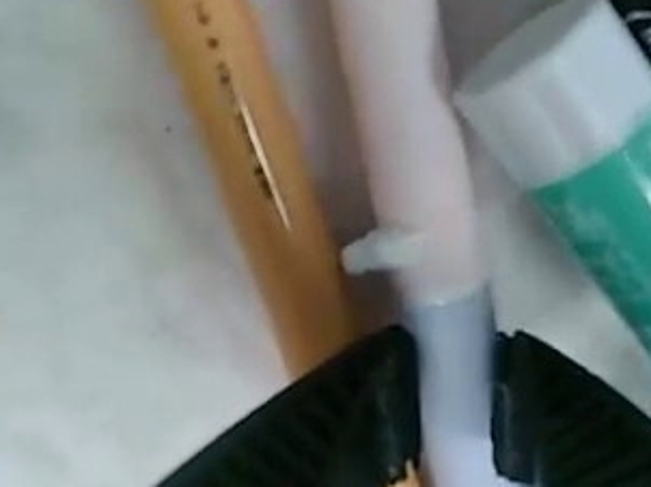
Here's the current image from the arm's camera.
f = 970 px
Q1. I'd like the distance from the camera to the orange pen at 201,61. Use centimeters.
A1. The camera is 12.7 centimeters from the orange pen at 201,61.

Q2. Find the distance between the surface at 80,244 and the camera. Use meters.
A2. Depth: 0.143 meters.

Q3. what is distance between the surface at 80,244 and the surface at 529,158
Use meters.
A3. Roughly 0.065 meters in a straight line.

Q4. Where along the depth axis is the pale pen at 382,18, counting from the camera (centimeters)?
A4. Somewhere near 12.1 centimeters.

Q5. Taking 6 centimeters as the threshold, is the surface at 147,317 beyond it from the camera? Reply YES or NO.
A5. YES.

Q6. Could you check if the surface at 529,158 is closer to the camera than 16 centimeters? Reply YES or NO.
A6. YES.

